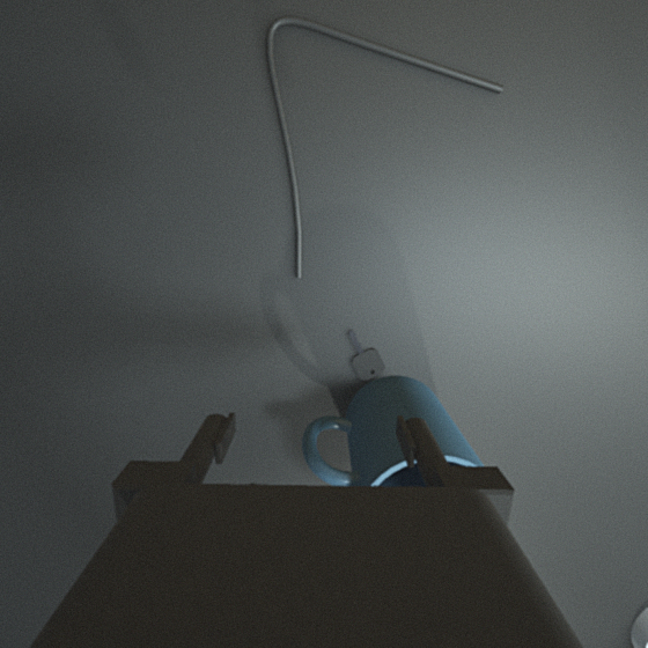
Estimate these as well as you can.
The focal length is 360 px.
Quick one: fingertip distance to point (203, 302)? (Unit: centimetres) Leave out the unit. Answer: 17.2
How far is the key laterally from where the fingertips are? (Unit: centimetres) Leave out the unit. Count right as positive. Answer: +4.0
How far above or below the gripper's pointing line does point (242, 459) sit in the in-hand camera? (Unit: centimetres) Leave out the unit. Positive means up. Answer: -11.8
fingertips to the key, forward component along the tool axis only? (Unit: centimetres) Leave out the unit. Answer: 13.9
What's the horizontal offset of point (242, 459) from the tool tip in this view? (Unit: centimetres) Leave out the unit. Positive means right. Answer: -6.8
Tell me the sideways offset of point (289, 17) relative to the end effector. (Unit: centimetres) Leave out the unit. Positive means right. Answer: -1.8
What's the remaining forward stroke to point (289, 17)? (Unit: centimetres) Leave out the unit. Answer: 13.9
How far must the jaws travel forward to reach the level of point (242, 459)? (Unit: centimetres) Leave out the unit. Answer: 14.2
